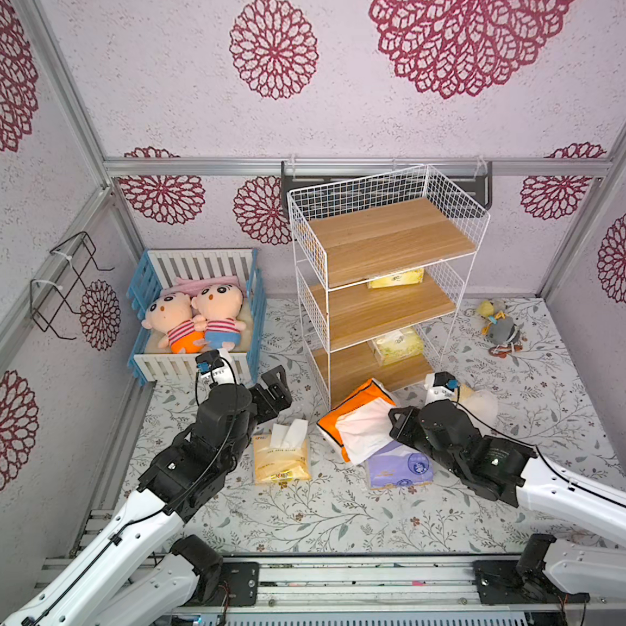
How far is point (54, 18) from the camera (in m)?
0.745
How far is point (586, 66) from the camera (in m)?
0.810
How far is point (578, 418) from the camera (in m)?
0.987
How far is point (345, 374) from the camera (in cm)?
105.5
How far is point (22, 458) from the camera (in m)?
0.733
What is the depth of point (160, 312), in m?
1.010
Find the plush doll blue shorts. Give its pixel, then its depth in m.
(220, 306), 1.009 m
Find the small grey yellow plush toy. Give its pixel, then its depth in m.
(500, 330), 1.086 m
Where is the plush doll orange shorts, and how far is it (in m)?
(172, 315), 1.020 m
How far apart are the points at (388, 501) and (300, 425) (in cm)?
24.7
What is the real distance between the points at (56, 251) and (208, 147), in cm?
39.5
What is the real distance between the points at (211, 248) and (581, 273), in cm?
103.4
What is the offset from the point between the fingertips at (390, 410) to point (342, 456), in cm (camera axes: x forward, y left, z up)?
-2.3, 9.7, -8.3
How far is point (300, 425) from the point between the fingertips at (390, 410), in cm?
20.0
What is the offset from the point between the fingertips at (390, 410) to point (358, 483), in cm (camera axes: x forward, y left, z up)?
8.5, 5.9, -17.6
